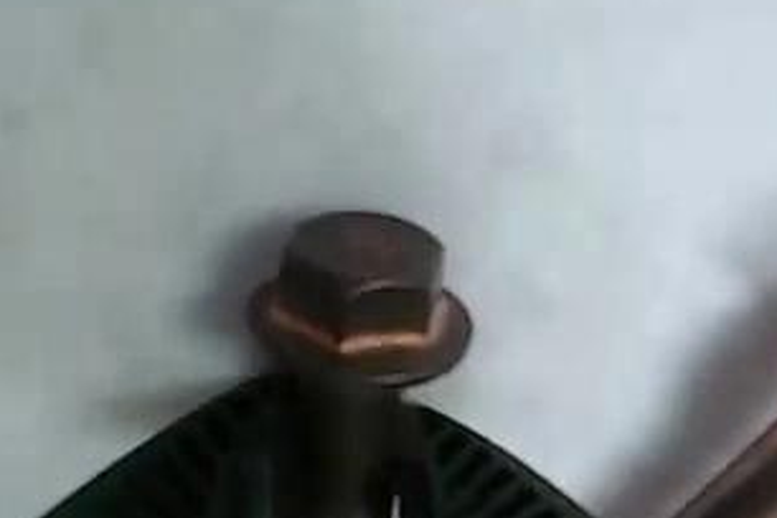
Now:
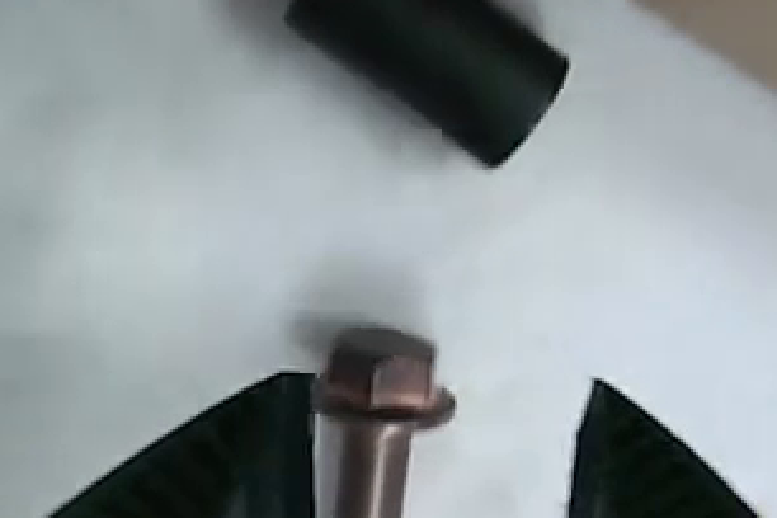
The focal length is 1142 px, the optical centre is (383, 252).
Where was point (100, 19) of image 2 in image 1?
out of view
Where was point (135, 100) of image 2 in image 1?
out of view
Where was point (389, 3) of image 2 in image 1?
out of view
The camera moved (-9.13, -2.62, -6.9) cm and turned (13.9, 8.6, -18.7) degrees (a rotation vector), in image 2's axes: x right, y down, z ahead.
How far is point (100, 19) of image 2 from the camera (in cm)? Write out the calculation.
In image 1: out of view, so can't triangulate
Depth ≈ 15.3 cm
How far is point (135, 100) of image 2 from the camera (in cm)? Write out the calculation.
In image 1: out of view, so can't triangulate
Depth ≈ 15.5 cm
